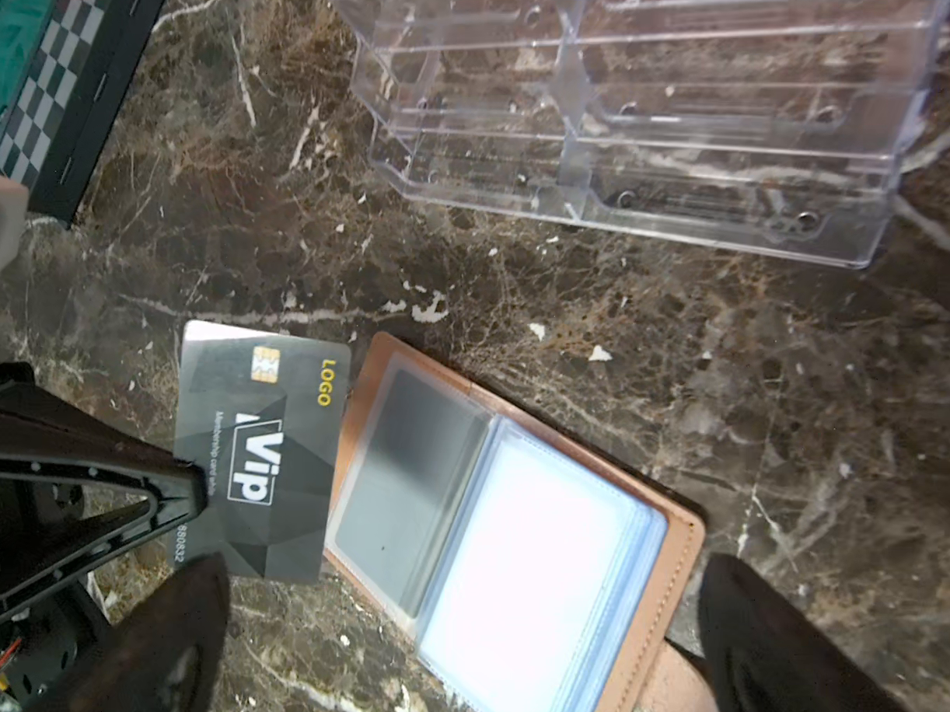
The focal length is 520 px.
> Give me the width of the card located at (260,382), please.
2.1 in
> Between the card located at (260,382) and the black-and-white chequered board, which is at greater depth?
the black-and-white chequered board
> What does the card located at (260,382) measure lengthwise?
3.2 in
